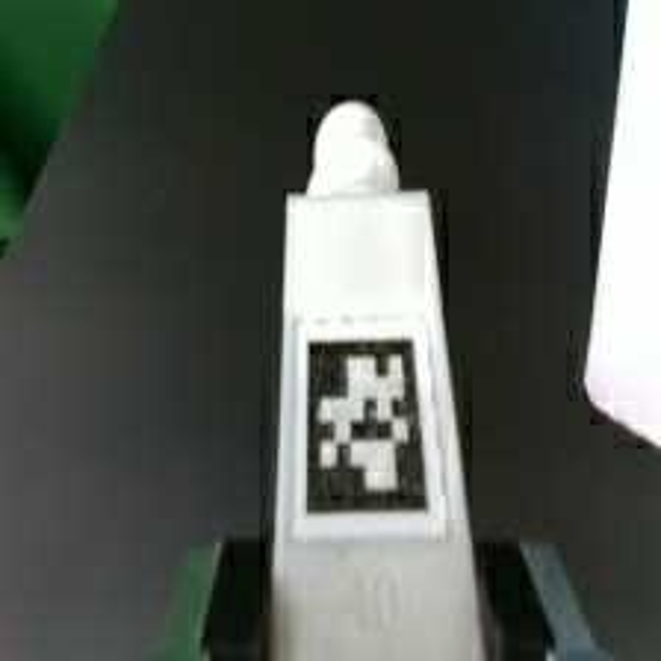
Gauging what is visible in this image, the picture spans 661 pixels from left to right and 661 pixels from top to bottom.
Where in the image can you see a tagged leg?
[367, 370]

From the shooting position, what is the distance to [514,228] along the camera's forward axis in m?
0.20

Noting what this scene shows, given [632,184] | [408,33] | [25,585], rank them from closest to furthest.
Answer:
[25,585]
[632,184]
[408,33]

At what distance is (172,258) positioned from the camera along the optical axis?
0.21 m

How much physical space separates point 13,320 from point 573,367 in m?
0.23

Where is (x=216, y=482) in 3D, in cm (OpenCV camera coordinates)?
(-4.6, 3.4, 18.1)

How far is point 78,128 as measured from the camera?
0.740 ft

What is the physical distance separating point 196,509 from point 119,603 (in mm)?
33

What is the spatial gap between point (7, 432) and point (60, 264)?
4.5cm

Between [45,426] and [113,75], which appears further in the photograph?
[113,75]

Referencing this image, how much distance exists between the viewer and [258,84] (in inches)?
8.92

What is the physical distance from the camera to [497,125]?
214 millimetres

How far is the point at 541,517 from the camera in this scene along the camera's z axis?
172 millimetres

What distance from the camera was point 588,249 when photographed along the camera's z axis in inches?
7.74

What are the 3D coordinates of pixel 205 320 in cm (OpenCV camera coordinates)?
(-5.5, -0.1, 19.8)

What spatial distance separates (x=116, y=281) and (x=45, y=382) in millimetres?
36

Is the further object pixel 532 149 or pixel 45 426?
pixel 532 149

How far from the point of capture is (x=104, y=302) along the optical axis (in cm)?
20.2
